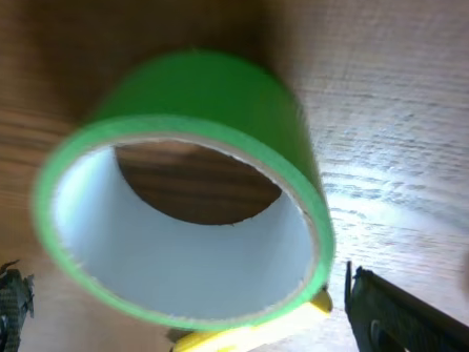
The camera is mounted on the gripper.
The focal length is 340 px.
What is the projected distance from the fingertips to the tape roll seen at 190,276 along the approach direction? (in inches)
1.3 in
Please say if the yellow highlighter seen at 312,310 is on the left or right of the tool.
Right
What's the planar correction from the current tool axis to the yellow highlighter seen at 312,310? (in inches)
Right: 2.3 in, down: 2.5 in
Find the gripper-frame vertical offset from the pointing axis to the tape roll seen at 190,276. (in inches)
Down: 1.1 in
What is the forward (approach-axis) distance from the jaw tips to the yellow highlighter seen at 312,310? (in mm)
48 mm
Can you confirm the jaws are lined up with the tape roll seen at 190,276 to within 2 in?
Yes
